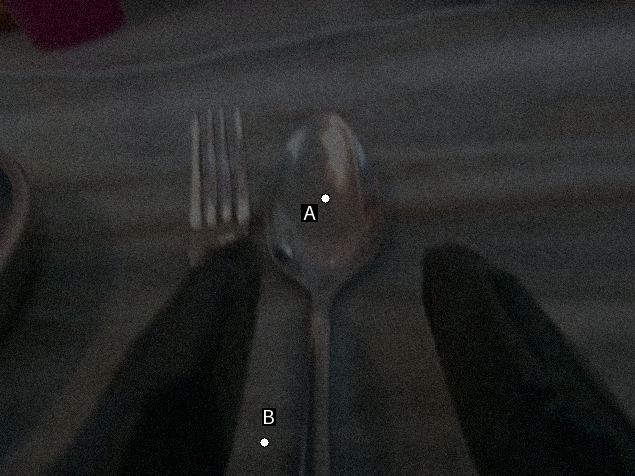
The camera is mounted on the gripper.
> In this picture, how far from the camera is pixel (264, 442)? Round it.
4 inches
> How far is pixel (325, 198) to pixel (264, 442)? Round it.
3 inches
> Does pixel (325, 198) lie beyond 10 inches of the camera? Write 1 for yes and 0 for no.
0
